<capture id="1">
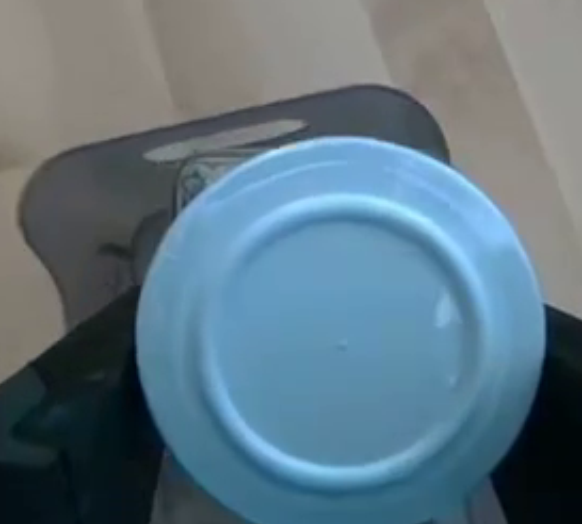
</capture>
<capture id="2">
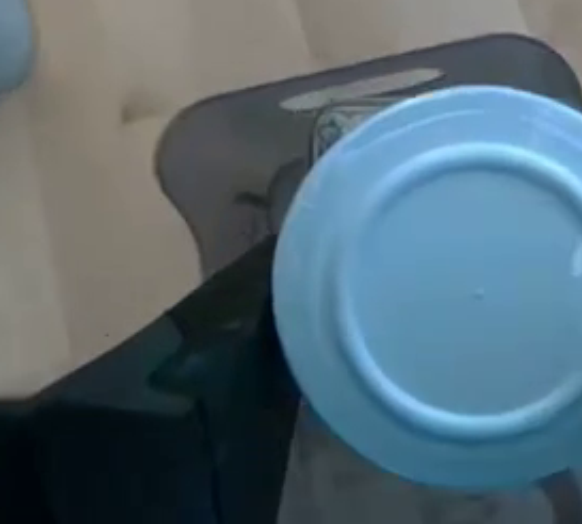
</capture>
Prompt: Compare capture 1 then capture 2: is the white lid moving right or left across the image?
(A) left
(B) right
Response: B

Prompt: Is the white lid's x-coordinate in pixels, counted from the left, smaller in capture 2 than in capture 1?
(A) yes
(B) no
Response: B

